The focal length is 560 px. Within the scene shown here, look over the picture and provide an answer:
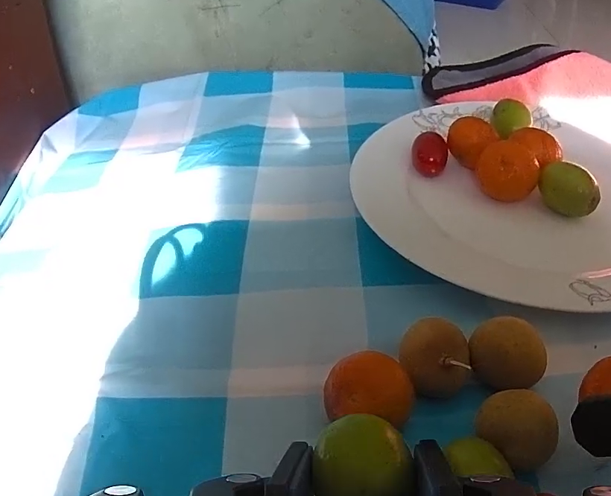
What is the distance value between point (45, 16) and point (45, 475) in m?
0.370

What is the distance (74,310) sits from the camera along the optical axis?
0.854 feet

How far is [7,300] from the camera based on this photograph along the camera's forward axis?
0.275 meters

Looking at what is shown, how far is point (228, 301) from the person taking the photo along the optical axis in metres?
0.253

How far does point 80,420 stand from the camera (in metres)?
0.210

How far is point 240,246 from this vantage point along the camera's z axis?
284 mm

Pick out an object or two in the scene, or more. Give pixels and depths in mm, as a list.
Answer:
- green fruit [363,470]: 127 mm

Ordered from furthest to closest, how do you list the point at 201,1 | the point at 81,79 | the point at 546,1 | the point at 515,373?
the point at 546,1
the point at 81,79
the point at 201,1
the point at 515,373

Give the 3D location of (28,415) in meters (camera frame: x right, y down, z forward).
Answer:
(-0.123, 0.068, 0.213)

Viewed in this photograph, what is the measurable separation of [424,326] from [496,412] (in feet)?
0.144

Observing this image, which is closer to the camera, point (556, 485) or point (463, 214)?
point (556, 485)

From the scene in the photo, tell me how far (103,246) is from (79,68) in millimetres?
247

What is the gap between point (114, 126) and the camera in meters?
0.424

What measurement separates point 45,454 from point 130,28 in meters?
0.365

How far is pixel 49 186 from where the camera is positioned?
366mm

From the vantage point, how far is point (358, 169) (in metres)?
0.304

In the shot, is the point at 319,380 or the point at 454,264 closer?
the point at 319,380

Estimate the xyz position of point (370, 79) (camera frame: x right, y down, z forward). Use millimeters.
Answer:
(50, -139, 440)
